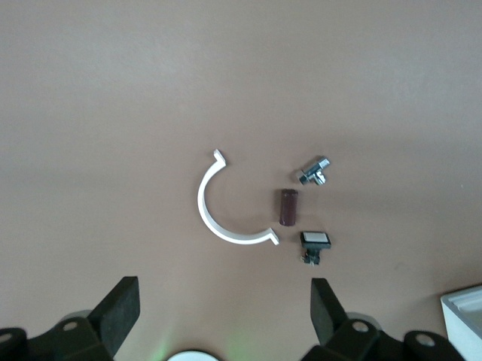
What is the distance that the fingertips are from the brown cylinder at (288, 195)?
About 34.7 centimeters

